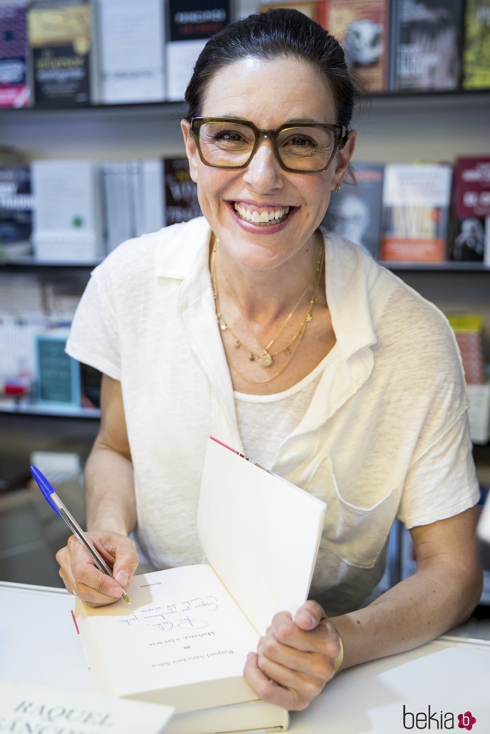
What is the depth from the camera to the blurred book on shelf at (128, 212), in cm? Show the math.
Opposite edges: (110, 162), (110, 252)
True size across the view ≈ 28.6 cm
Size in pixels = 252 - 162 = 90 px
Focal length ≈ 710 px
Distance from the camera = focal length · true size / size in pixels = 710 · 28.6 / 90 = 225.6 cm
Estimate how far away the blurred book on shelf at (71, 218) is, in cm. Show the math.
Opposite edges: (67, 160), (67, 263)
True size across the view ≈ 33.3 cm
Size in pixels = 263 - 160 = 103 px
Distance from the camera = focal length · true size / size in pixels = 710 · 33.3 / 103 = 229.5 cm
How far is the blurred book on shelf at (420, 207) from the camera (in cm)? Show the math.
Opposite edges: (416, 164), (416, 263)
True size across the view ≈ 28.9 cm
Size in pixels = 263 - 164 = 99 px
Distance from the camera = focal length · true size / size in pixels = 710 · 28.9 / 99 = 207.3 cm
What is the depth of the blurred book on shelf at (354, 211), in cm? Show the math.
Opposite edges: (381, 164), (375, 259)
True size across the view ≈ 27.9 cm
Size in pixels = √((381 - 375)² + (259 - 164)²) = 95 px
Distance from the camera = focal length · true size / size in pixels = 710 · 27.9 / 95 = 208.5 cm
